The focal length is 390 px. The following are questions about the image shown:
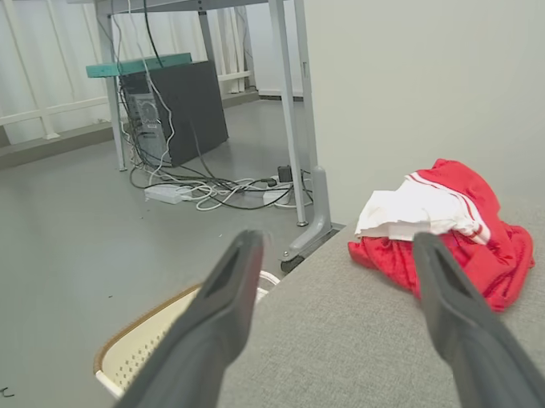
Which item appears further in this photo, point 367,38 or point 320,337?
point 367,38

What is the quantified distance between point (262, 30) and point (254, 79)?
1.567 ft

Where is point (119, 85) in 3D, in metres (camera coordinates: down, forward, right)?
(-0.541, 1.957, -0.680)

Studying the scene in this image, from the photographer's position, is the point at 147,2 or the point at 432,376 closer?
the point at 432,376

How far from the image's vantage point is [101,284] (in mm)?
1169

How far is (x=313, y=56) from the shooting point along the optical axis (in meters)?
0.932

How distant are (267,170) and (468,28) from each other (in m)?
1.182

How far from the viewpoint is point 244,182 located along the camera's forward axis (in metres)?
1.672

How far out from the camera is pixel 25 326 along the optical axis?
106.3 centimetres

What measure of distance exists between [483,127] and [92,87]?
261.7cm

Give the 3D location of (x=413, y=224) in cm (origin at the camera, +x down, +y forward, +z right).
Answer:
(1.7, 31.0, 11.6)

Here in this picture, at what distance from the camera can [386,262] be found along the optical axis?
0.334m

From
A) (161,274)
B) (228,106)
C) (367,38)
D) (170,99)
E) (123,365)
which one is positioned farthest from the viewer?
(228,106)

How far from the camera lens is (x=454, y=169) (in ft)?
1.374

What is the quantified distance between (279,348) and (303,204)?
3.148 ft

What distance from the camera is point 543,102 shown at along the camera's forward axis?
24.76 inches

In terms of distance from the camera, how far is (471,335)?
0.065m

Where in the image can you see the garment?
(446, 228)
